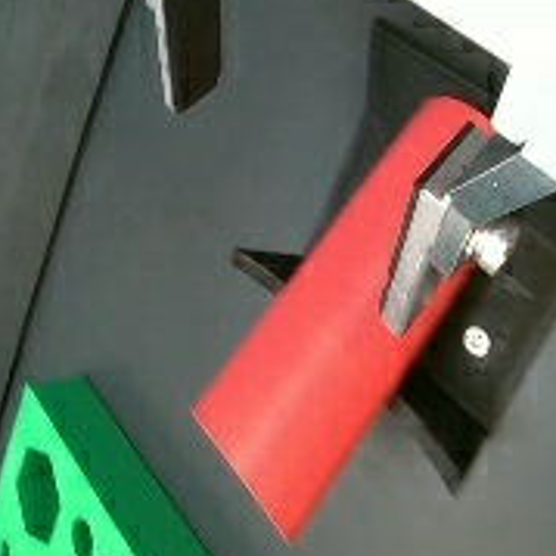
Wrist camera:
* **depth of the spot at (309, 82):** 29.1cm
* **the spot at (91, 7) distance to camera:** 35.6cm
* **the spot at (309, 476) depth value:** 17.1cm
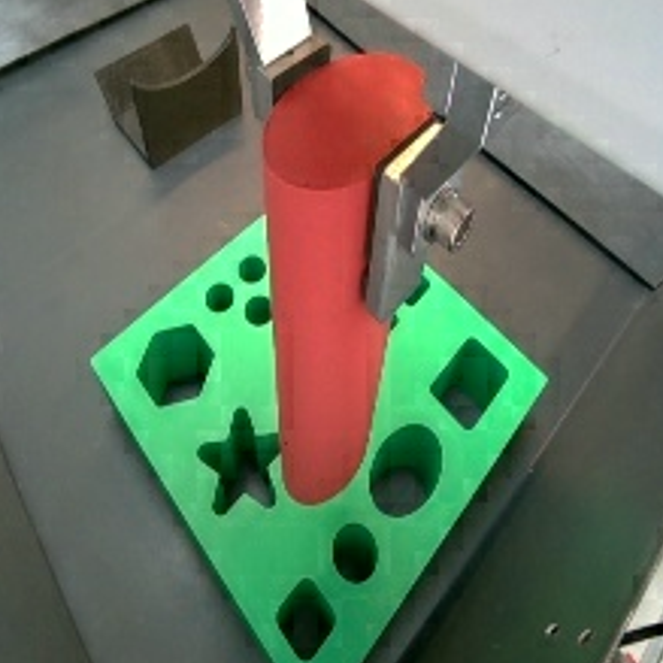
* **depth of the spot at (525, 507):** 32.1cm
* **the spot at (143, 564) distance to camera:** 31.2cm
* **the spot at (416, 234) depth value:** 12.0cm
